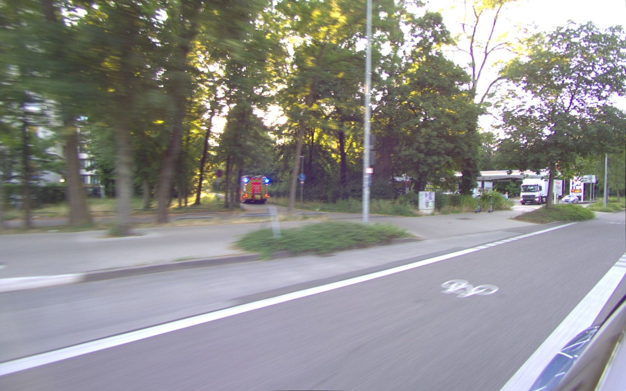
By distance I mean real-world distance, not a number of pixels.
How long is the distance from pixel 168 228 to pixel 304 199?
25291mm

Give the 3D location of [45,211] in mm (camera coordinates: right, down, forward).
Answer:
(-16370, 1175, 20140)

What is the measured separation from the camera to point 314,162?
1686 inches

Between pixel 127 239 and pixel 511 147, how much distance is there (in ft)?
67.6

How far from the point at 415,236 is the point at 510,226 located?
693cm

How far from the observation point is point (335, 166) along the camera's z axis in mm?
37734

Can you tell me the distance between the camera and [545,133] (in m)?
18.6

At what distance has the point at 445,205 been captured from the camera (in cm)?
2191

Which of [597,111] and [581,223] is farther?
[597,111]

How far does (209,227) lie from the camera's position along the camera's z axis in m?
11.3

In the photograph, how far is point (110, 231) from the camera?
359 inches

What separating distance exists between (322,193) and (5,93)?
25.2 metres

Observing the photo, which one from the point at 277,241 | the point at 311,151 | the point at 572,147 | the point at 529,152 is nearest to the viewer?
the point at 277,241

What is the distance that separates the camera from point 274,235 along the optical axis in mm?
8379

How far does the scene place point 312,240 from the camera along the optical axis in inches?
346

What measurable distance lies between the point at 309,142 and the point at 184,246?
1166 inches

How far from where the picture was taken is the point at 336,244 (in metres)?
8.92

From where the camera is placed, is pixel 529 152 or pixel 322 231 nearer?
pixel 322 231

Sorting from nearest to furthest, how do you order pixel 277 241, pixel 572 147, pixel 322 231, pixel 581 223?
pixel 277 241
pixel 322 231
pixel 581 223
pixel 572 147

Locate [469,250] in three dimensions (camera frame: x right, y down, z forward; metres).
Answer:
(4.29, 1.51, 8.65)

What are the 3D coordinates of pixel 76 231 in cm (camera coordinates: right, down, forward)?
(-695, 113, 968)

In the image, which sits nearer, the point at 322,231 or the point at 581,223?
the point at 322,231

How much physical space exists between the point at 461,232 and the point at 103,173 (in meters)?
39.0
